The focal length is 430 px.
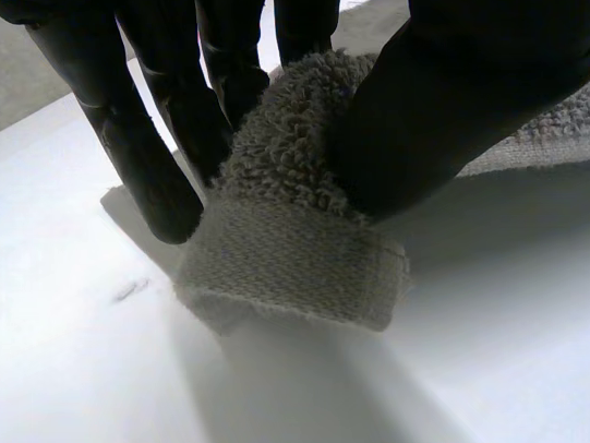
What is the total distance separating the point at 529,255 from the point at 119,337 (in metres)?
0.235

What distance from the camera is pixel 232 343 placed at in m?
0.227

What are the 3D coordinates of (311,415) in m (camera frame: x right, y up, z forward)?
(0.007, -0.088, 0.190)

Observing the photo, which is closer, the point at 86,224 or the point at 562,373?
the point at 562,373

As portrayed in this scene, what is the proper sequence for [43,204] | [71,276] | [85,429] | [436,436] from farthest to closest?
[43,204] → [71,276] → [85,429] → [436,436]

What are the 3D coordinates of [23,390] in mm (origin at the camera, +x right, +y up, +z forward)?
(-163, -101, 251)

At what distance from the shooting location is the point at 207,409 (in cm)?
20.5

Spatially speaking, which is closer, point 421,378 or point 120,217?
point 421,378

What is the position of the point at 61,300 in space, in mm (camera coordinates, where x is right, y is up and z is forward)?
(-166, -56, 300)

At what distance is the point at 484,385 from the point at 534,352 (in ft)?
0.089

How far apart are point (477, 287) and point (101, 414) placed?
205 mm

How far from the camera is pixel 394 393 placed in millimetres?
188

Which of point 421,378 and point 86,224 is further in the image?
point 86,224

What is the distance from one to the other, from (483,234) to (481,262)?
0.064ft

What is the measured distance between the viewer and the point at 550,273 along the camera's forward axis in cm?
20.9

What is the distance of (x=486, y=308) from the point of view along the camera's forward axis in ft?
0.669

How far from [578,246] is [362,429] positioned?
0.141 meters

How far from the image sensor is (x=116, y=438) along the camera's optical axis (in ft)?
0.686

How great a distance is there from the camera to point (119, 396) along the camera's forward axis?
0.225 metres

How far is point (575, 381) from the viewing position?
17.4cm

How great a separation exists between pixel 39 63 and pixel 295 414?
2.352 feet

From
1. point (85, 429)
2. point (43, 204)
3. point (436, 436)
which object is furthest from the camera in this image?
point (43, 204)

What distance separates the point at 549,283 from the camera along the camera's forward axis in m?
0.205
